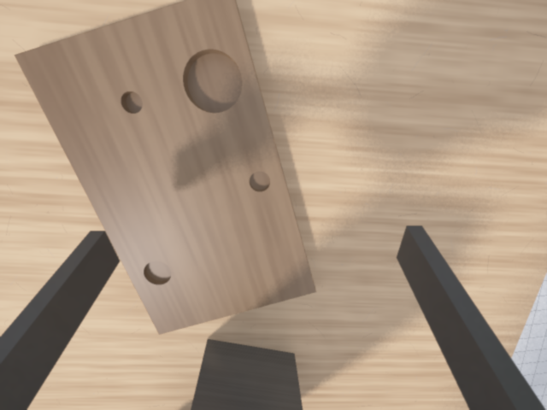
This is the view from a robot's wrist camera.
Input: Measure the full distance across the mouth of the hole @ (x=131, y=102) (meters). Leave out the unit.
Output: 0.010
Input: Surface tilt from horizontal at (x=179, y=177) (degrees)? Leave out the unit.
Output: 0
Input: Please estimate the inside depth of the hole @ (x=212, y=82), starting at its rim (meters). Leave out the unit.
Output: 0.008
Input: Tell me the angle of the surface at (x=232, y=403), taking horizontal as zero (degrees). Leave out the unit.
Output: 90
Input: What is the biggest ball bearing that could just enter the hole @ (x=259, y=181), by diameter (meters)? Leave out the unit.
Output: 0.011
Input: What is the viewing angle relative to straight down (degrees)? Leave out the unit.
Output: 18
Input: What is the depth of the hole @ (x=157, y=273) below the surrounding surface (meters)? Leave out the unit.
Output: 0.004
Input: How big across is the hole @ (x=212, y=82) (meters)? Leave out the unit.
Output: 0.027
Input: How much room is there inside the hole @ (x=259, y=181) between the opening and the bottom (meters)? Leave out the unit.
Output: 0.004
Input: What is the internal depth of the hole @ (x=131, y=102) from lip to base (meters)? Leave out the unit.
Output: 0.005
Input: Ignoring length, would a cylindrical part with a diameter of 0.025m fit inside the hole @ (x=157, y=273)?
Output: Nope
